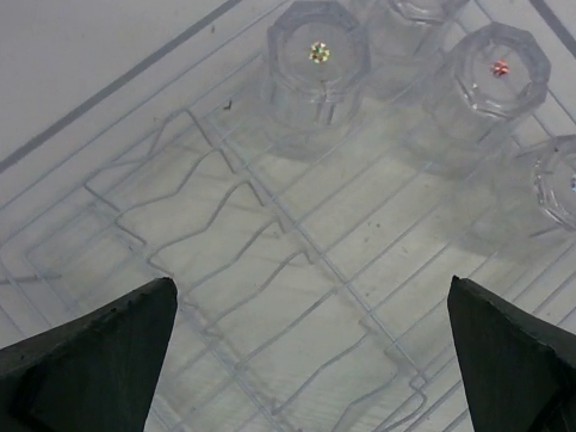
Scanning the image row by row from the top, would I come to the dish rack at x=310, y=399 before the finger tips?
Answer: no
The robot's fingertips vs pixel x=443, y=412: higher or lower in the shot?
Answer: higher
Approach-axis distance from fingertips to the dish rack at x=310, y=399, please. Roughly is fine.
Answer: 7cm
